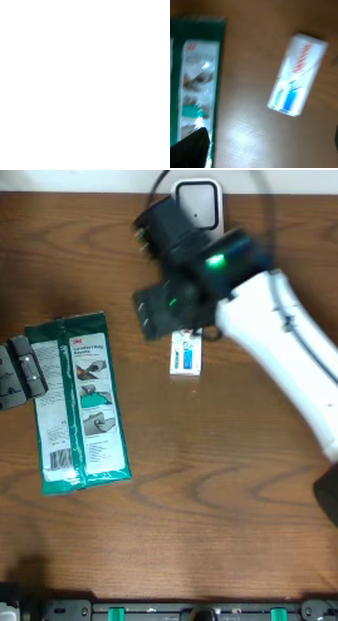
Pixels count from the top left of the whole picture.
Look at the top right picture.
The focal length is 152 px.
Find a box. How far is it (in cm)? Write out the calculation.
Location: (298, 81)
Endpoints: (282, 112), (311, 36)
Size in pixels = √((311 - 282)² + (112 - 36)²) = 81 px
Actual size ≈ 13.8 cm
Distance from the camera = focal length · actual size / size in pixels = 152 · 13.8 / 81 = 25.9 cm
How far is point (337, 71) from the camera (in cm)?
25.6
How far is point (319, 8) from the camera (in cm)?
24.9
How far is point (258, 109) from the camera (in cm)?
27.5
